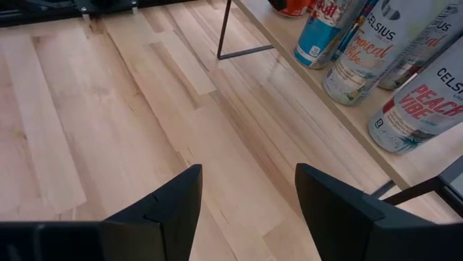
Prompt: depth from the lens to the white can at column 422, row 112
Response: 22.4 cm

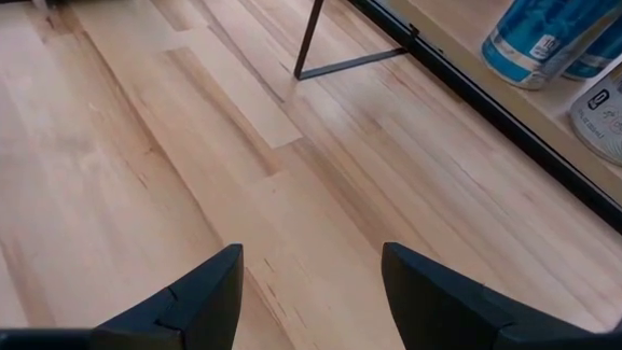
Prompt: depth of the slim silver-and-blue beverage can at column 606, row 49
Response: 23.9 cm

